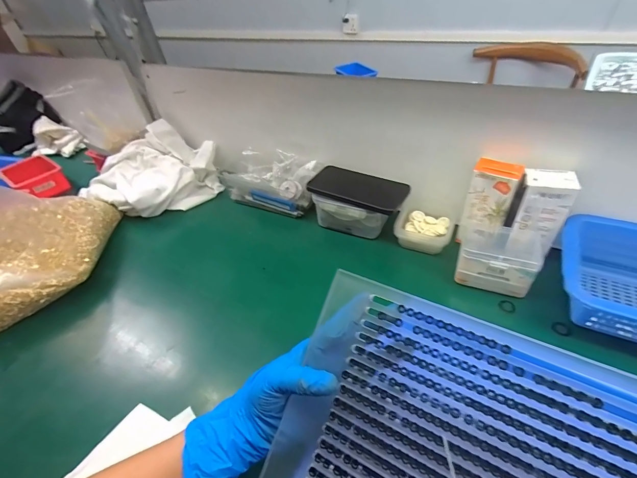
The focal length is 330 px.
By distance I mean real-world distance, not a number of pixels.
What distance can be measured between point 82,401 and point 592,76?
1.044 m

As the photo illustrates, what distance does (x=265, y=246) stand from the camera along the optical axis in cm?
65.3

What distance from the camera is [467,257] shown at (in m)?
0.429

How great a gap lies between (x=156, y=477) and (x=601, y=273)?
0.549 metres

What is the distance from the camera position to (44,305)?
492 millimetres

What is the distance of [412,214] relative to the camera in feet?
1.766

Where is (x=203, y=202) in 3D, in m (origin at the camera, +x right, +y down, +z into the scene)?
(-0.243, -0.077, 0.687)

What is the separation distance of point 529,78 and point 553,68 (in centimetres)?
9.3

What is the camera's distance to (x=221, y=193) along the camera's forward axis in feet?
2.286

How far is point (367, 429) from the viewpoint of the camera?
24.0 cm

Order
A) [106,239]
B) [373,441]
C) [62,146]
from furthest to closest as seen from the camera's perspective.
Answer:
[62,146] → [106,239] → [373,441]

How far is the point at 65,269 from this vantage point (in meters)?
0.499

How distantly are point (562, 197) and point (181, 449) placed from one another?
488 millimetres

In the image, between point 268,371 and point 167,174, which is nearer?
point 268,371

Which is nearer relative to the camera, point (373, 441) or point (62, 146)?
point (373, 441)

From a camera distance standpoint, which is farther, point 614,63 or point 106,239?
point 614,63

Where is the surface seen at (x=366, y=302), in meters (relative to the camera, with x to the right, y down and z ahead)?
(0.039, 0.052, 0.269)

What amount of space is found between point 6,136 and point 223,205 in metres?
0.881

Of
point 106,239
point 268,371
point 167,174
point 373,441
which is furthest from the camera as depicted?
point 167,174

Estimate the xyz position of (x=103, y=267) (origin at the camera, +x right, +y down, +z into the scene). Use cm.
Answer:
(-37.1, 4.9, 56.2)

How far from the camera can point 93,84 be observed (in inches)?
26.68

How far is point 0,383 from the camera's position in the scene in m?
0.427

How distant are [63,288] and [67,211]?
0.523ft
